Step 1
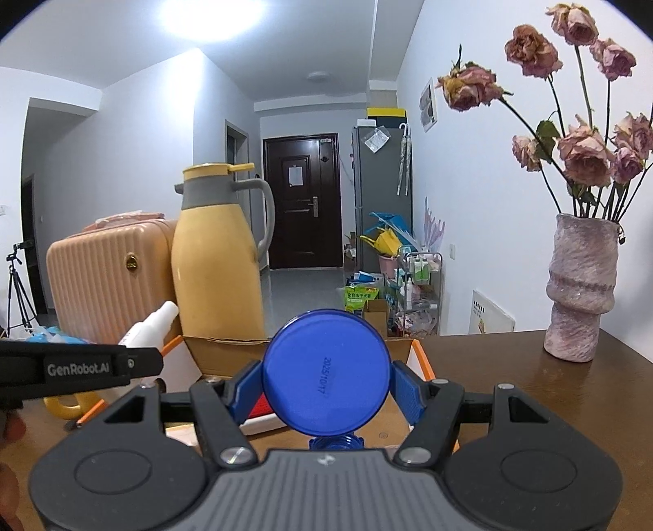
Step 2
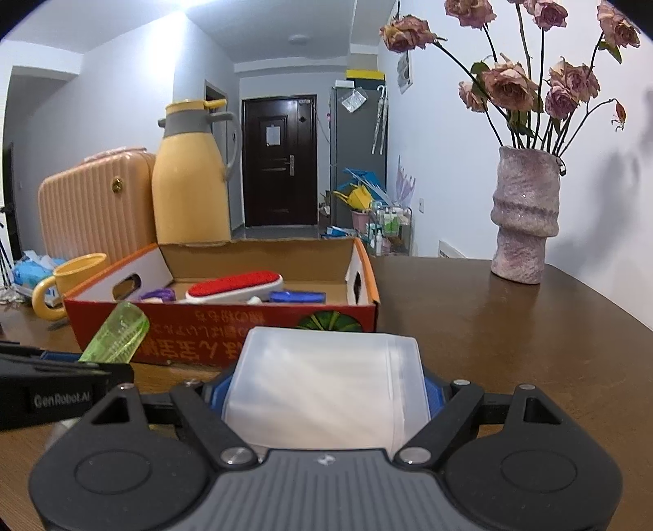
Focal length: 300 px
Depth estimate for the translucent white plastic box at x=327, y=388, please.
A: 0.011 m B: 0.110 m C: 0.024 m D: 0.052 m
B
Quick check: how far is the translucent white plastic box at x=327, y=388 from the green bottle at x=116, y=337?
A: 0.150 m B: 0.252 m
A
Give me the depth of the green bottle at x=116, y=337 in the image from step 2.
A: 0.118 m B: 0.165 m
B
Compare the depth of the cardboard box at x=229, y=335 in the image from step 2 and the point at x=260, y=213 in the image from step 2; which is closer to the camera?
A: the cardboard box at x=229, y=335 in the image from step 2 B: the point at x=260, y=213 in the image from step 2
A
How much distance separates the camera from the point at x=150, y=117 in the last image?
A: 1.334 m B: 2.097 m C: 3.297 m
B
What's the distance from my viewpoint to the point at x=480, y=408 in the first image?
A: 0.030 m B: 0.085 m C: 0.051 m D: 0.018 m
B
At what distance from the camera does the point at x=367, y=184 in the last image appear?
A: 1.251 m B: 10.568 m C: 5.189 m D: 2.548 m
D
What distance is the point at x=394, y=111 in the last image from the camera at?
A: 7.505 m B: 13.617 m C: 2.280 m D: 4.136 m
C
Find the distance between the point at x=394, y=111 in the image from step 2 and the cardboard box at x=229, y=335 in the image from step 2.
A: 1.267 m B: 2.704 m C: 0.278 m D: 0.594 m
B
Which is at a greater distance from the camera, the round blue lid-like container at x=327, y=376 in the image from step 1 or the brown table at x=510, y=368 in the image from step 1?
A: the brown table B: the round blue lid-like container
A
